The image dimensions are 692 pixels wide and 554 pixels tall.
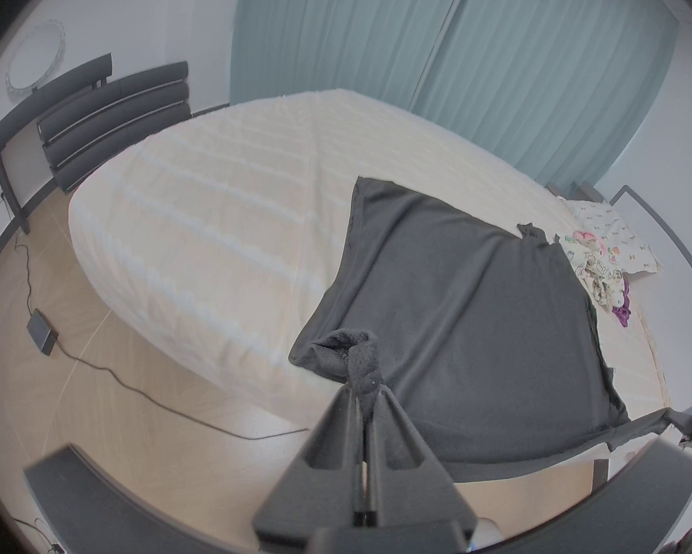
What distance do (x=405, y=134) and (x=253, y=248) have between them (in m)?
0.695

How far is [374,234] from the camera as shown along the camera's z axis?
10.49 inches

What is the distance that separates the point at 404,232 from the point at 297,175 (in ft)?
0.629

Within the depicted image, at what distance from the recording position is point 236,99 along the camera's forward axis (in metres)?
1.581

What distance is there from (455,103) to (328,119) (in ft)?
3.980

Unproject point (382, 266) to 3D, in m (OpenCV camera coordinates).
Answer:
(0.041, -0.012, 0.238)

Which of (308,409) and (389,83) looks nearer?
(308,409)

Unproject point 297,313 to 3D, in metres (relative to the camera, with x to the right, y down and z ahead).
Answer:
(-0.043, 0.032, 0.187)

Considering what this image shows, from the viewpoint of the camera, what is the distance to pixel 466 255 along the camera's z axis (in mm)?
285

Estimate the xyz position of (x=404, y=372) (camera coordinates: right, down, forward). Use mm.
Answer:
(47, 79, 162)

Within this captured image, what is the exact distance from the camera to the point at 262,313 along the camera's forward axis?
185 millimetres

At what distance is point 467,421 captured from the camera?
0.146 m

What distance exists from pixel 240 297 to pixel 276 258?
55 mm

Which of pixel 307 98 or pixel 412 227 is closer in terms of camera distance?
pixel 412 227

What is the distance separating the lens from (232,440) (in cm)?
40.8

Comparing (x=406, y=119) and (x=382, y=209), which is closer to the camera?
(x=382, y=209)

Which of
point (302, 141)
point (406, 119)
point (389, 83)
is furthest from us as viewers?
point (389, 83)

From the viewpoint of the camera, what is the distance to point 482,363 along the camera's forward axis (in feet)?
0.595

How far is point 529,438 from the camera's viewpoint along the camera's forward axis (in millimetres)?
139

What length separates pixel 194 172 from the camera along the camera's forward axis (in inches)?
10.87

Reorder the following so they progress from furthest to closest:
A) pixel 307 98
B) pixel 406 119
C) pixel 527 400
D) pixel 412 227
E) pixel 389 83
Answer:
pixel 389 83 > pixel 406 119 > pixel 307 98 > pixel 412 227 > pixel 527 400

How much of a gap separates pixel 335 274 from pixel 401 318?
0.266 ft

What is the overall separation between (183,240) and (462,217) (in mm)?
429
